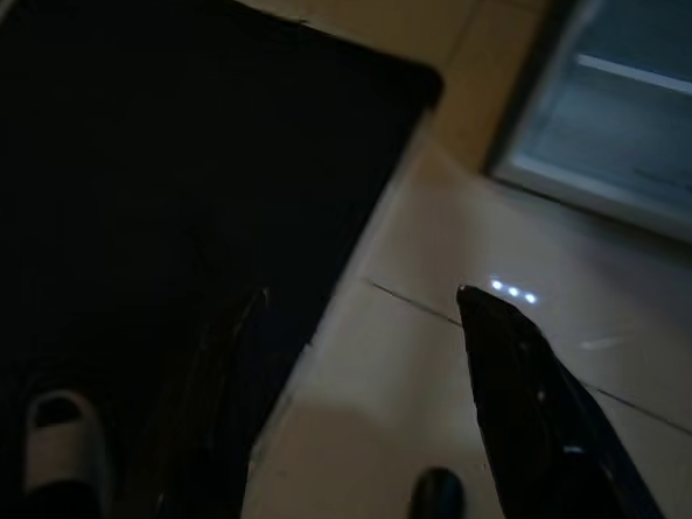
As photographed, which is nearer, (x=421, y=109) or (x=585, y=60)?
(x=585, y=60)

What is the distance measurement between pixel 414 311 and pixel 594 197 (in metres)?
0.309

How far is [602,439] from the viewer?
6.9cm

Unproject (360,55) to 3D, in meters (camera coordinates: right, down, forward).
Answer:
(0.026, -0.376, 0.868)

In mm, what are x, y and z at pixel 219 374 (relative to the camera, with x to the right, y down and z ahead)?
(-21, 19, 78)

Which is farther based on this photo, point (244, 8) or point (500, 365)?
point (244, 8)

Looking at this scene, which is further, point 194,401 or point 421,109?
point 421,109

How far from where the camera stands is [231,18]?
3.005 feet

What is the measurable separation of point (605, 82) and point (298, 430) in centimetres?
58.4

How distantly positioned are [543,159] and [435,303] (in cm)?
26.0

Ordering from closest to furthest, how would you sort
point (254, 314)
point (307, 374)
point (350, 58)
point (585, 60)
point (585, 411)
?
1. point (585, 411)
2. point (254, 314)
3. point (585, 60)
4. point (307, 374)
5. point (350, 58)

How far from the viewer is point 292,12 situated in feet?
2.986

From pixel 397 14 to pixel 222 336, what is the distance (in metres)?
0.942

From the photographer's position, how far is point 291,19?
0.905 metres

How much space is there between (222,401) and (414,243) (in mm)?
684

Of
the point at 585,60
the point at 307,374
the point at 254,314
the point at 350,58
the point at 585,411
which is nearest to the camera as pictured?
the point at 585,411

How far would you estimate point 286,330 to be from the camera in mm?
722

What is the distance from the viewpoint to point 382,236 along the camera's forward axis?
75.1 cm

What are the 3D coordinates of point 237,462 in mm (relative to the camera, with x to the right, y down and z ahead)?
(-18, 34, 78)

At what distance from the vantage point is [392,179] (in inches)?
30.70

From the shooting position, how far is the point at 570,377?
0.255ft

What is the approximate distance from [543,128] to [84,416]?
0.764m

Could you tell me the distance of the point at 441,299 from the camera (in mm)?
716
